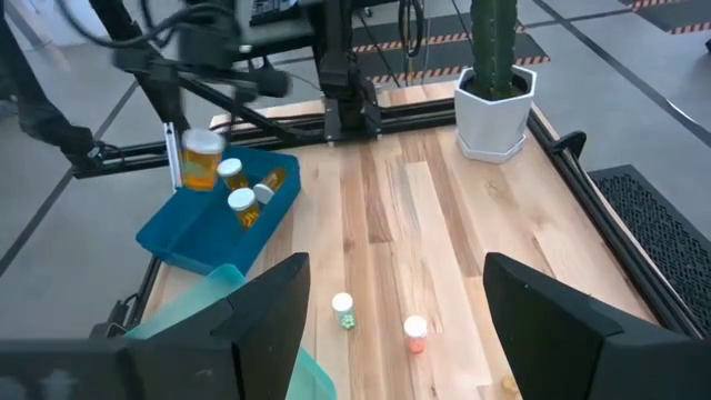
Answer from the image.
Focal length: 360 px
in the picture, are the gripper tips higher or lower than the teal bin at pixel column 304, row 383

higher

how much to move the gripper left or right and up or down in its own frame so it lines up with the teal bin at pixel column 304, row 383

left by 81 millimetres, down by 329 millimetres

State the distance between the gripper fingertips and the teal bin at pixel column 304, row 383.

423 millimetres

